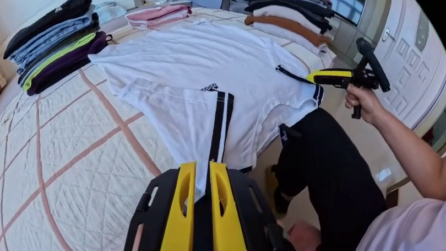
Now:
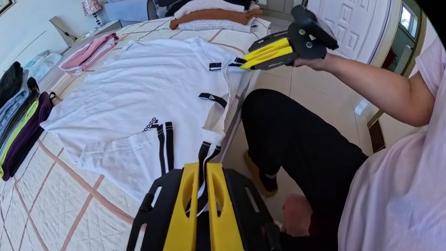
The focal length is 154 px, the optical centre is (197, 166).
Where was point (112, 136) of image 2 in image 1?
[166, 83]
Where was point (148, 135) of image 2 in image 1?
[206, 95]
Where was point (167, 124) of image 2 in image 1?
[229, 95]
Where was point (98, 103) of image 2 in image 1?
[158, 54]
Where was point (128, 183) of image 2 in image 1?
[168, 129]
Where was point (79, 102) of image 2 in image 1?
[136, 48]
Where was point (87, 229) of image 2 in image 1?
[98, 161]
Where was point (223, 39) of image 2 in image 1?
[293, 50]
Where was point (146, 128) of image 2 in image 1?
[204, 89]
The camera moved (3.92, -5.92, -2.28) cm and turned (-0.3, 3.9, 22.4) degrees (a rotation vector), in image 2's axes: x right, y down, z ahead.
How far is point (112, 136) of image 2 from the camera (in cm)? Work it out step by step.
In image 1: (166, 83)
Lens distortion: too large to triangulate
Depth ≈ 28.7 cm
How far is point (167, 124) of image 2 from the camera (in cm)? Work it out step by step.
In image 1: (229, 95)
Lens distortion: too large to triangulate
Depth ≈ 28.0 cm
